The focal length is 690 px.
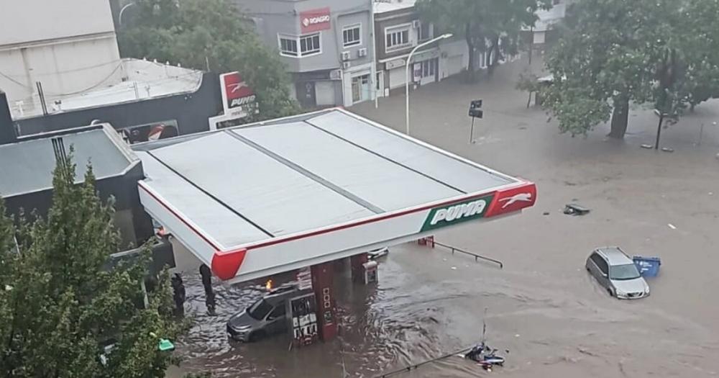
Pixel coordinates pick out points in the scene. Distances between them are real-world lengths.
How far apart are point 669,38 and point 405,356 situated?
19.9 meters

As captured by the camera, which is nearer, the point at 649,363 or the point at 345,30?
the point at 649,363

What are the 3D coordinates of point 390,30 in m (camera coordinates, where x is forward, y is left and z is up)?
(43.44, -1.92, 9.93)

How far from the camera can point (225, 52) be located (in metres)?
31.8

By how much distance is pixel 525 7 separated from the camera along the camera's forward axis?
43.8 metres

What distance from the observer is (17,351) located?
7.65 meters

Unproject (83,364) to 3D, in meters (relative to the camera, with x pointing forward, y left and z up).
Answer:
(7.43, 2.96, -1.88)

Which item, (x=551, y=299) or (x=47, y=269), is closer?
(x=47, y=269)

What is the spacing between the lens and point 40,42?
2956 centimetres

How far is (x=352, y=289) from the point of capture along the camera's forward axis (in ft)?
66.8

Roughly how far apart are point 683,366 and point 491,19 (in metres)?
31.5

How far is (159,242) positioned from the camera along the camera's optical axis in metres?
16.4

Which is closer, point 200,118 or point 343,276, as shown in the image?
point 343,276

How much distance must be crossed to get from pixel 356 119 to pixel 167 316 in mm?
15438

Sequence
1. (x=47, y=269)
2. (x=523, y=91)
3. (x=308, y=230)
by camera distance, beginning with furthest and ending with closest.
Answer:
(x=523, y=91) > (x=308, y=230) > (x=47, y=269)

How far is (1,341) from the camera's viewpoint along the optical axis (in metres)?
7.20

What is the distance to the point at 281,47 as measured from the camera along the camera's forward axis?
1592 inches

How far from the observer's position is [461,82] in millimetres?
47219

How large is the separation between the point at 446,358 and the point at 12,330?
11.0 meters

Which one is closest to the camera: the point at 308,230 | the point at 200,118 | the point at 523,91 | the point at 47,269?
the point at 47,269

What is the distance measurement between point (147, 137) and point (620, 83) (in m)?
20.2

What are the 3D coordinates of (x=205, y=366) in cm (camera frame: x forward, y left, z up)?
(1672, 371, -427)

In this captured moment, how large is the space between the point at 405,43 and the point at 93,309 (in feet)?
128
